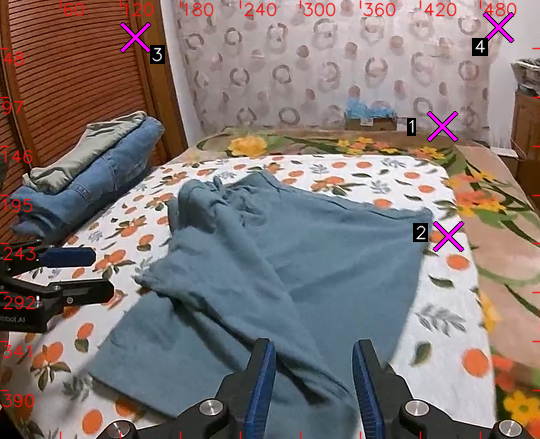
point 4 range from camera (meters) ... 1.2
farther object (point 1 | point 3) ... point 1
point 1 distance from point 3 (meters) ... 1.6
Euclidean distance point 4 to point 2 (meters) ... 1.8
